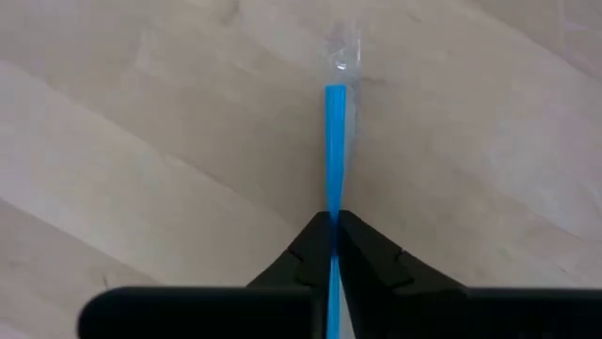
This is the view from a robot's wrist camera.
<question>What's the depth to the spot at column 567, row 60 in mm? A rough figure will do. Answer in a sentence.</question>
<answer>The spot at column 567, row 60 has a depth from the camera of 88 millimetres.</answer>
<question>Distance of the spot at column 114, row 169 from the lens in mm? A rough figure will do. Answer in a sentence.</question>
<answer>Along the camera's viewing axis, the spot at column 114, row 169 is 89 millimetres out.</answer>
<question>Please estimate how far the spot at column 256, row 204 lies from the spot at column 73, row 233. Measure in mm. A rough figure will do. Answer in a sentence.</question>
<answer>From the spot at column 256, row 204 to the spot at column 73, row 233 it is 57 millimetres.</answer>
<question>Quick one: depth of the spot at column 66, row 277 in mm? A rough figure will do. Answer in a sentence.</question>
<answer>The depth of the spot at column 66, row 277 is 96 millimetres.</answer>
<question>How far is the spot at column 66, row 277 located from the spot at column 114, row 169 in mm? A rough figure will do. Answer in a sentence.</question>
<answer>The estimated distance from the spot at column 114, row 169 to the spot at column 66, row 277 is 40 millimetres.</answer>
